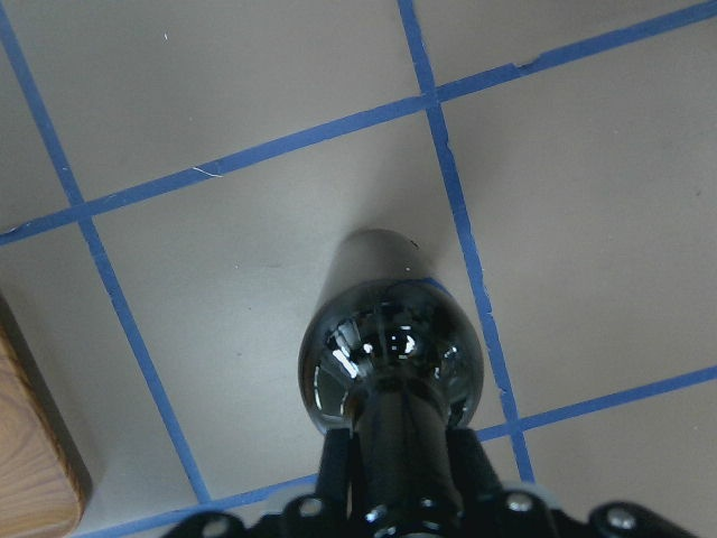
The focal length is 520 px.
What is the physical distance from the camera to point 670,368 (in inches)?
14.61

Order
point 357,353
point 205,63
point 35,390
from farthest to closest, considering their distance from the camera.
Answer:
point 35,390 → point 205,63 → point 357,353

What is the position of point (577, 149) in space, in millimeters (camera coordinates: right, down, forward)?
(140, -77, 336)

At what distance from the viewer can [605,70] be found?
0.324 metres

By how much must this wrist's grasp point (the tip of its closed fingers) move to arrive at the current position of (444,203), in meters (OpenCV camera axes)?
(0.044, -0.101, 0.185)

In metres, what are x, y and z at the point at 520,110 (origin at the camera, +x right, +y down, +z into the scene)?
(0.101, -0.101, 0.331)

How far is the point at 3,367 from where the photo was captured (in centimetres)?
37.4

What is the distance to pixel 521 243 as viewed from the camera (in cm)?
35.1

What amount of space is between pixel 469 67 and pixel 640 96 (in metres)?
0.110

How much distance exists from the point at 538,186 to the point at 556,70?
2.85 inches

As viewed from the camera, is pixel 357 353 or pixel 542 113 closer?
pixel 357 353

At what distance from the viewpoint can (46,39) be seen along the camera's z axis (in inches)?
12.76

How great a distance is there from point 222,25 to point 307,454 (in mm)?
302

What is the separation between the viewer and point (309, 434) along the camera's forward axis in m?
0.388

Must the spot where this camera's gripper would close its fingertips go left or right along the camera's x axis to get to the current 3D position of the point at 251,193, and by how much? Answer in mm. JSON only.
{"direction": "left", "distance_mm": 84}

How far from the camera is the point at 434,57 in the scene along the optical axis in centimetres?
32.4

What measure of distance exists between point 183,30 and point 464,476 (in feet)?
1.016

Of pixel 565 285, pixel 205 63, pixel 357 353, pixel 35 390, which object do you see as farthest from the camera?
pixel 35 390

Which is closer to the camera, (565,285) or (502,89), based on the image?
(502,89)

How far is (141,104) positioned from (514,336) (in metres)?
0.294

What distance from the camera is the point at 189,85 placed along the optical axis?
12.98 inches

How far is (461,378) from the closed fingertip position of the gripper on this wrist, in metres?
0.043

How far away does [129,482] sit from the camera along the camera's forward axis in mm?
399

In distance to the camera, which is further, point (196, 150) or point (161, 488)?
point (161, 488)

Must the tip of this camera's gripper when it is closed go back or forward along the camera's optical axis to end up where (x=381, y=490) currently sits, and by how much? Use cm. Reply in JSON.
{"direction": "back", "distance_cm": 4.1}

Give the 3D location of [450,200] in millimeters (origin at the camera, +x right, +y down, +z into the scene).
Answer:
(60, -46, 345)

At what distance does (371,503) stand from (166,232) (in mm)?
284
